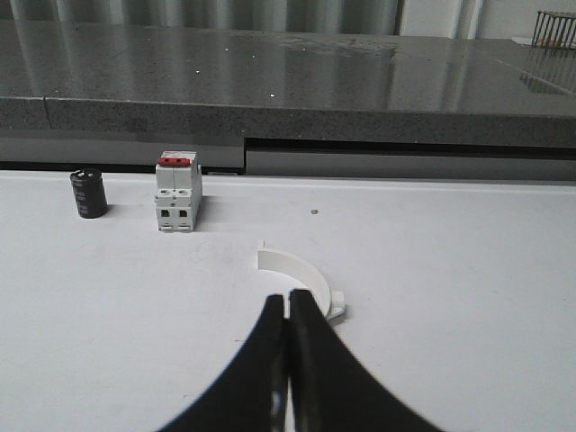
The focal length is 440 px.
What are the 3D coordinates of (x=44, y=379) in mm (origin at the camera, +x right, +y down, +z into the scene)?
(-162, 117, 301)

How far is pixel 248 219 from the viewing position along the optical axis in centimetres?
48.9

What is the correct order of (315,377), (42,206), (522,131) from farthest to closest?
(522,131), (42,206), (315,377)

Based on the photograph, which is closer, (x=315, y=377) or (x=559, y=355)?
(x=315, y=377)

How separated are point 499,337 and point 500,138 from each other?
0.286 metres

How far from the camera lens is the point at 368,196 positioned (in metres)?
0.545

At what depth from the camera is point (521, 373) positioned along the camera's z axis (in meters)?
0.321

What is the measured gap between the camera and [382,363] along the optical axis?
32.4cm

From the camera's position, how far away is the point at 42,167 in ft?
1.898

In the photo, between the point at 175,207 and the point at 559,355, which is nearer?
the point at 559,355

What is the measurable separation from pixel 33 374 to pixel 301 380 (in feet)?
0.956

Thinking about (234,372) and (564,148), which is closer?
(234,372)

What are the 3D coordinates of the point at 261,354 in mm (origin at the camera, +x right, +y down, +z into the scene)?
(-4, 28, 83)

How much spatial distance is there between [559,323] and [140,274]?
0.358 meters

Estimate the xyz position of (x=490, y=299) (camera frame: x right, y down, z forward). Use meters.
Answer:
(0.179, 0.082, 0.390)

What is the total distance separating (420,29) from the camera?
3.518 ft

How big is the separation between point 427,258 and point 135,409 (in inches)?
11.50

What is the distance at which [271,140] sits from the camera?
1.915 ft

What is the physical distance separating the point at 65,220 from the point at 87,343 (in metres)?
0.187

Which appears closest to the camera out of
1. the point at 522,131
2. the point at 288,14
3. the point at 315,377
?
the point at 315,377

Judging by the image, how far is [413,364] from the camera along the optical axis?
0.324 meters

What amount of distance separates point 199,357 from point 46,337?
117mm

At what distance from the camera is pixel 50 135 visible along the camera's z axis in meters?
0.551
